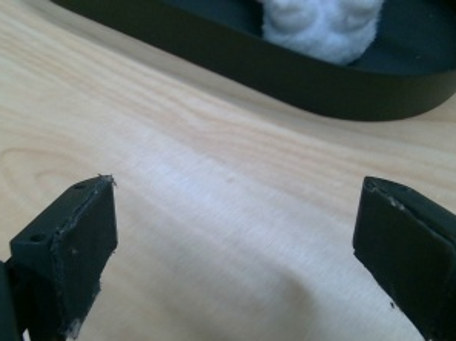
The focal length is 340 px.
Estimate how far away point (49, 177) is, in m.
0.140
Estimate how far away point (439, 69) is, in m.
0.178
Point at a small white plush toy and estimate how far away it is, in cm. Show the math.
Location: (324, 28)
Edge pixels: (263, 32), (375, 32)
Apparent size = 375 - 263 = 112 px
True size ≈ 5.1 cm
Depth = focal length × true size / apparent size = 340 × 5.1 / 112 = 15.5 cm
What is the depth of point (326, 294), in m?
0.120
